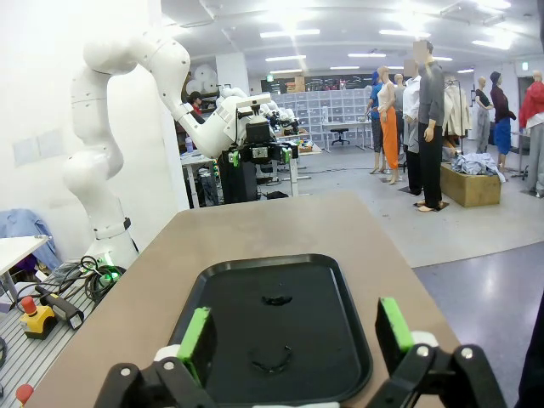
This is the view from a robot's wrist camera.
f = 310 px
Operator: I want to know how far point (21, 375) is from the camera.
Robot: Estimated at 0.45 m.
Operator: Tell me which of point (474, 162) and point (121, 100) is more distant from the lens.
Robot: Point (474, 162) is the farther one.
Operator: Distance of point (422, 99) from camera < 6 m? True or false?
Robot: true
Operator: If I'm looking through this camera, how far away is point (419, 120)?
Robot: Looks like 2.88 m.
